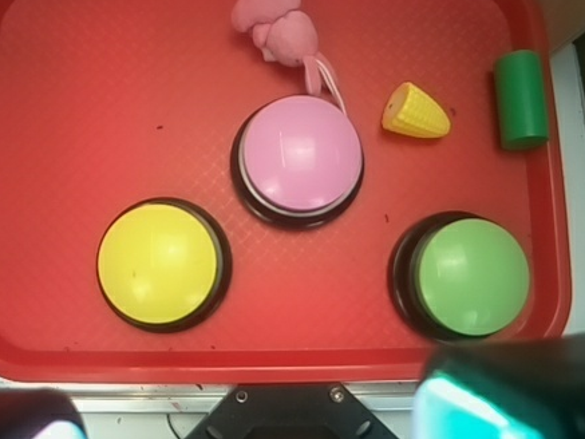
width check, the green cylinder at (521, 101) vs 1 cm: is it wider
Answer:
yes
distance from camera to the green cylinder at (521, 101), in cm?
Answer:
27.8 cm
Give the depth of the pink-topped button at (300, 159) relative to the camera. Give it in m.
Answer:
0.258 m
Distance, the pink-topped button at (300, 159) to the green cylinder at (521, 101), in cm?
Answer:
15.5 cm
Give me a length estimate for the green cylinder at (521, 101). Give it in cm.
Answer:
6.5 cm
